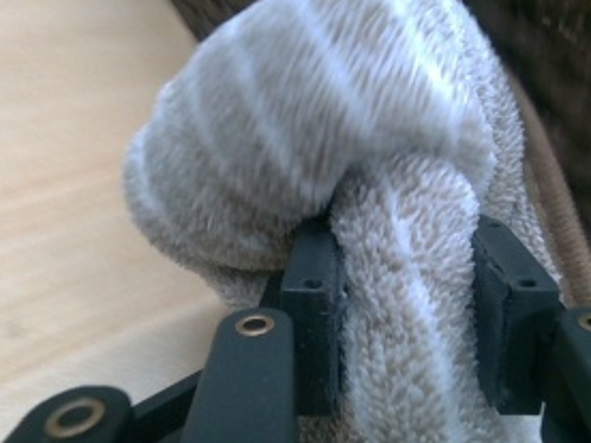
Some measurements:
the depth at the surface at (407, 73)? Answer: 80 mm, roughly.
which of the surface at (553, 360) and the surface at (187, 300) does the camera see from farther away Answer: The surface at (187, 300) is farther.
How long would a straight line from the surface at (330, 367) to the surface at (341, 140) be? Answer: Around 39 mm.
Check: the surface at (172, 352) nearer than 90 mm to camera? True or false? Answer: False.
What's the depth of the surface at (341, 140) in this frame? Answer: It's roughly 83 mm from the lens.
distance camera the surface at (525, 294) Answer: It's roughly 70 mm from the lens.
